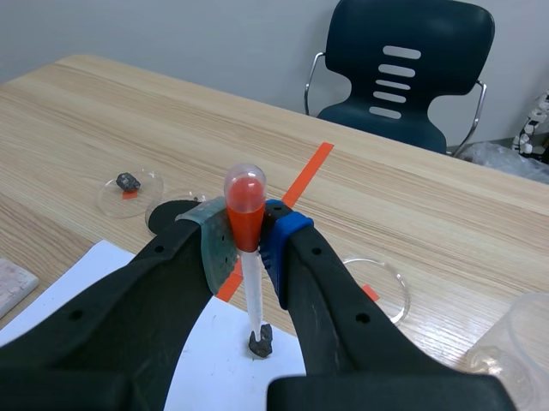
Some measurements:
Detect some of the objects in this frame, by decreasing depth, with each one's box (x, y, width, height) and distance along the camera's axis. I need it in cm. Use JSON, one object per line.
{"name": "clear plastic bag", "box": [459, 142, 90, 42], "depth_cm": 143.4}
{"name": "dark green chair", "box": [305, 0, 190, 155], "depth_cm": 97.8}
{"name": "orange tape strip", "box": [217, 142, 117, 160], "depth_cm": 48.1}
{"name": "black rock", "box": [116, 172, 25, 20], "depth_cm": 46.8}
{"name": "clear petri dish", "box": [145, 189, 66, 46], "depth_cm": 46.6}
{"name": "clear petri dish", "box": [96, 170, 68, 48], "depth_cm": 46.4}
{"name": "clear petri dish", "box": [343, 257, 67, 68], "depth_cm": 38.0}
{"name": "white paper sheet", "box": [0, 241, 305, 170], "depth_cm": 31.4}
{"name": "black rock", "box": [249, 324, 24, 34], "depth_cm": 31.1}
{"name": "clear plastic cup", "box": [467, 294, 82, 117], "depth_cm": 25.3}

